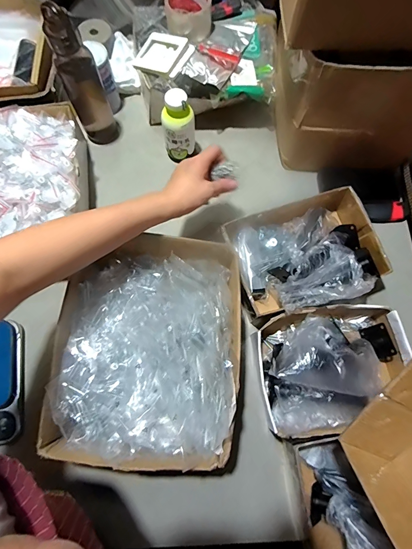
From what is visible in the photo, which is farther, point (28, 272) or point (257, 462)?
point (257, 462)

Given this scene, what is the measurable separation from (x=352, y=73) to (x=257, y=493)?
0.65m

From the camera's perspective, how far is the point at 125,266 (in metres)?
0.54

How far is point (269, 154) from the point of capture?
2.218ft

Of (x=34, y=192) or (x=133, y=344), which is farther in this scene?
(x=34, y=192)

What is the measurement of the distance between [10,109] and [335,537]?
860mm

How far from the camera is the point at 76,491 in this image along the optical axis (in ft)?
1.67

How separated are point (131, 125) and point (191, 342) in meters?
0.49

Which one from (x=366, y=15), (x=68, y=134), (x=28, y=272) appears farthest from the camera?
(x=68, y=134)

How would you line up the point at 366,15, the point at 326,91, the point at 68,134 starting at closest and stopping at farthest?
the point at 366,15 → the point at 326,91 → the point at 68,134

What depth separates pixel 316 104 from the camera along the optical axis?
0.52 m

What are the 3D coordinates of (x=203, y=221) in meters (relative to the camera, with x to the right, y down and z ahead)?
(-0.005, -0.108, 0.657)

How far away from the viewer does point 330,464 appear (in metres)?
0.49

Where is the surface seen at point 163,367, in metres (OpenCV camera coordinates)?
(-0.060, 0.132, 0.458)

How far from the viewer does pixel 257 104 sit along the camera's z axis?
715 millimetres

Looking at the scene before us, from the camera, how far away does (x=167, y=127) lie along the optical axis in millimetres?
588

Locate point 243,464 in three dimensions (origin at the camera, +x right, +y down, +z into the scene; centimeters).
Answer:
(6.0, 30.5, 51.8)

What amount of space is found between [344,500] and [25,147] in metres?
0.73

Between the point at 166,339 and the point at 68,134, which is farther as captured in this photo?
the point at 68,134

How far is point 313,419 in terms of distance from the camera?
0.48 m

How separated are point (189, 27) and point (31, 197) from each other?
435mm

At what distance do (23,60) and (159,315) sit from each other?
600 mm

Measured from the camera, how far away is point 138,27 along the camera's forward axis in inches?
25.00
